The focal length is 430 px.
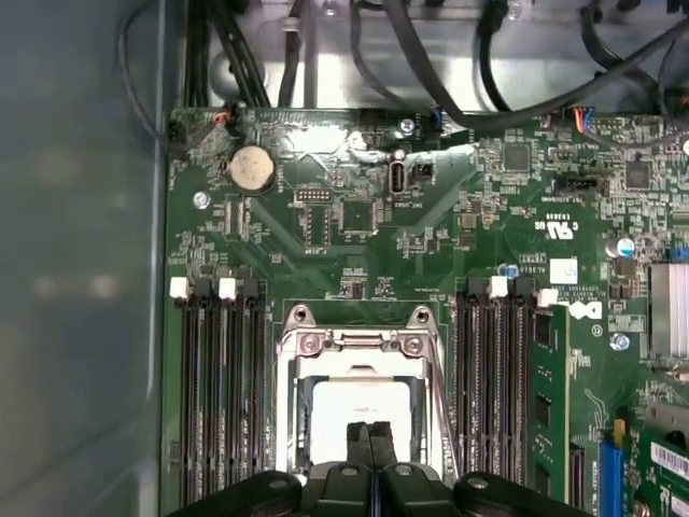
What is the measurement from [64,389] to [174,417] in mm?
73

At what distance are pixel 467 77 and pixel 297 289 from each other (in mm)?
137

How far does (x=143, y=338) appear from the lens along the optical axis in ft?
0.602

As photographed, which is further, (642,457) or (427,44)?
(427,44)

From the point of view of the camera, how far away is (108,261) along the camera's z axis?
0.155 meters

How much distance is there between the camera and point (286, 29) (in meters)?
0.212

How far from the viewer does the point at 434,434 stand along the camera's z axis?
19.5cm

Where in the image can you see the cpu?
(361, 416)

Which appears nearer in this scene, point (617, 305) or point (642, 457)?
point (642, 457)

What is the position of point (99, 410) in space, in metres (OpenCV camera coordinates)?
(-0.086, 0.052, 0.150)

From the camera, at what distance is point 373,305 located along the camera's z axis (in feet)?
0.651

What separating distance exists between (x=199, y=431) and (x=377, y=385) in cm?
8.4

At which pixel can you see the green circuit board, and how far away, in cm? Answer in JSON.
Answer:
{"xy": [354, 217], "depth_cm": 20.0}

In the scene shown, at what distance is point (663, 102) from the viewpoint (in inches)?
7.62

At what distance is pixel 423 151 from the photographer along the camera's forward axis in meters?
0.201

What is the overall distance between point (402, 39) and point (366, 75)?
0.077m

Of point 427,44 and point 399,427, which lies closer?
point 399,427

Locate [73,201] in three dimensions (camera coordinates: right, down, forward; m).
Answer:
(-0.086, -0.020, 0.134)

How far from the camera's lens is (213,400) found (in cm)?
19.4
